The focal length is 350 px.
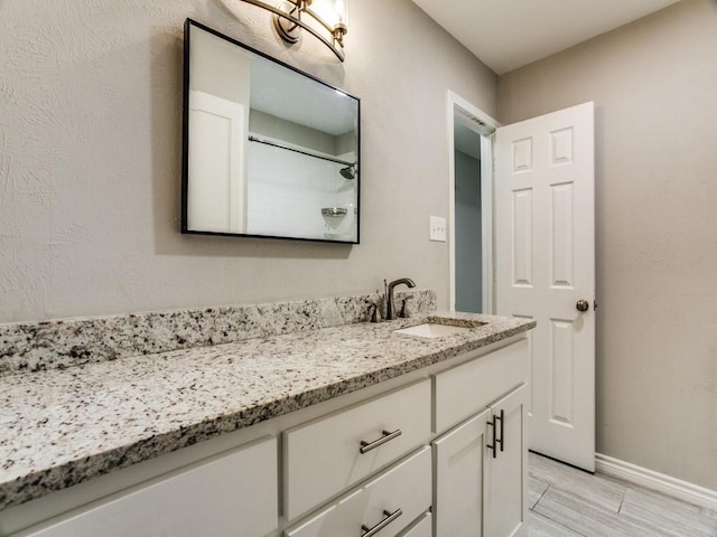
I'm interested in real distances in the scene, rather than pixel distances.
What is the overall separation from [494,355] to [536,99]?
183 centimetres

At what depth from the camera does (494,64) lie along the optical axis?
7.29ft

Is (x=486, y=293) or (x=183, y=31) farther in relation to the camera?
(x=486, y=293)

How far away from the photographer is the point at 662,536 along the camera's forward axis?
1432 mm

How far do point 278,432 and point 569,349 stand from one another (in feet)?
6.20

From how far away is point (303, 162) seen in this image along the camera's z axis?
120 centimetres

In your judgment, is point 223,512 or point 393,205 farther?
point 393,205

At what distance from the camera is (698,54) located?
65.7 inches

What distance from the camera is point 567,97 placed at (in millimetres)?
2061

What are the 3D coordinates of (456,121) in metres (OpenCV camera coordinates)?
(0.66, -0.99, 2.36)

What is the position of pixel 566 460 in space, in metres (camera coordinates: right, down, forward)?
(1.15, 1.07, 1.94)

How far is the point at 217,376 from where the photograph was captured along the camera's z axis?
668 mm

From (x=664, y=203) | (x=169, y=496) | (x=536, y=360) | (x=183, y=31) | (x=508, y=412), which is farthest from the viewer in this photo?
(x=536, y=360)

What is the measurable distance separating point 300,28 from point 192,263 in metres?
0.90

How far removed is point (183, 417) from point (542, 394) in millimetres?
2093

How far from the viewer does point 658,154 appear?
176 cm

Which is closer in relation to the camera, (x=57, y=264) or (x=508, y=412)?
(x=57, y=264)

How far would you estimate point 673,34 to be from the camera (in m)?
1.73

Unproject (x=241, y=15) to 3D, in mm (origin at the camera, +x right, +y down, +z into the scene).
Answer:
(-359, -779, 1074)

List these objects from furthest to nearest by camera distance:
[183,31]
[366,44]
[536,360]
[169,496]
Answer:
[536,360]
[366,44]
[183,31]
[169,496]

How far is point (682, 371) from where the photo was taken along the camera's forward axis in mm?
1694

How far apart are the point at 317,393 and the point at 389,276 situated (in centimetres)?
98

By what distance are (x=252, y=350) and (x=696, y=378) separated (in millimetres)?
2050
